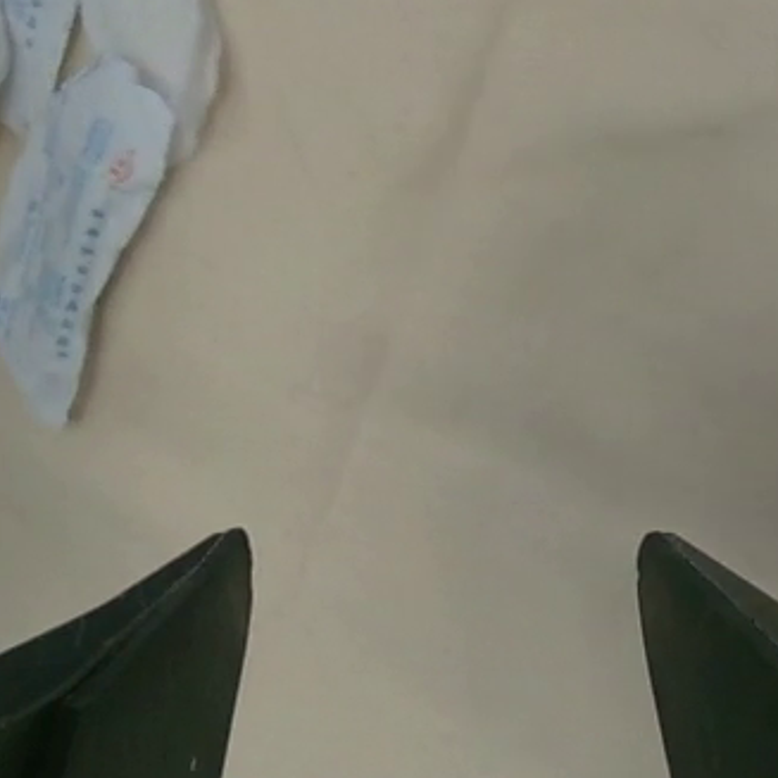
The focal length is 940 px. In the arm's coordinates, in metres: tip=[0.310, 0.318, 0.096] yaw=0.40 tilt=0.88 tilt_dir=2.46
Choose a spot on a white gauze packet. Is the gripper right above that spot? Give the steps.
White gauze packet: pixel (91, 167)
Where the gripper would land: (608, 484)
Offset right in the picture ≈ -0.148 m
Offset up in the picture ≈ 0.080 m
Picture right, in the arm's axes = (cos(yaw), sin(yaw)) = (cos(0.40), sin(0.40)) = (0.921, 0.389)
Picture up, in the arm's axes = (-sin(yaw), cos(yaw)) = (-0.389, 0.921)
Move = offset right × picture right + offset up × picture up = -0.148 × (0.921, 0.389) + 0.080 × (-0.389, 0.921) = (-0.167, 0.016) m
Target = tip + move = (0.310, 0.318) + (-0.167, 0.016) = (0.143, 0.334) m
Distance to move = √((-0.167)² + 0.016²) = 0.168 m
Lined up (within 0.02 m)? 0.168 ≥ 0.02, so no
